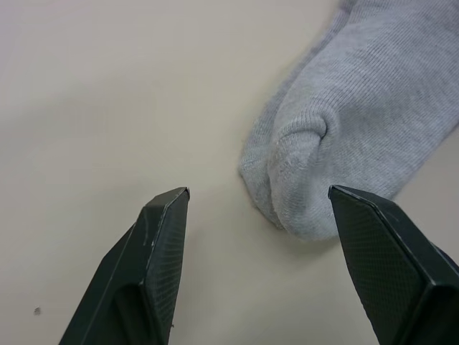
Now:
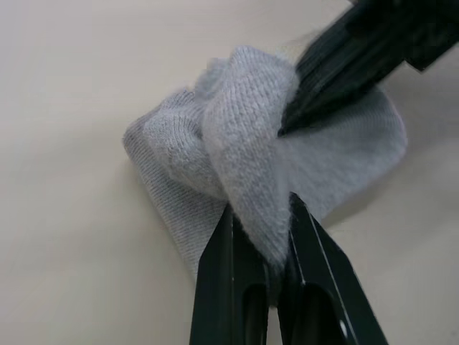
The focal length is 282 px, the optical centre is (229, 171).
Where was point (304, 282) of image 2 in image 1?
on the gripper
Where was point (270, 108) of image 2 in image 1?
moved
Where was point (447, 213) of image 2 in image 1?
out of view
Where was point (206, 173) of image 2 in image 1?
moved
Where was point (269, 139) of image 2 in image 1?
moved
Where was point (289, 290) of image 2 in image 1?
on the gripper
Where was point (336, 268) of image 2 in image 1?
on the gripper
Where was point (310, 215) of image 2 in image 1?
on the gripper
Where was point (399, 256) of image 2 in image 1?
out of view
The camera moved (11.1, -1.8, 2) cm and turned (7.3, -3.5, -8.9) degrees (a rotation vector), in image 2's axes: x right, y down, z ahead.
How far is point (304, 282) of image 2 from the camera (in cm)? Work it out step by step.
Match in image 1: it moves with the camera, so can't triangulate
Estimated depth ≈ 5.7 cm
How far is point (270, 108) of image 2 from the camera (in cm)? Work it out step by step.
Match in image 1: it moved, so can't triangulate
Estimated depth ≈ 6.8 cm
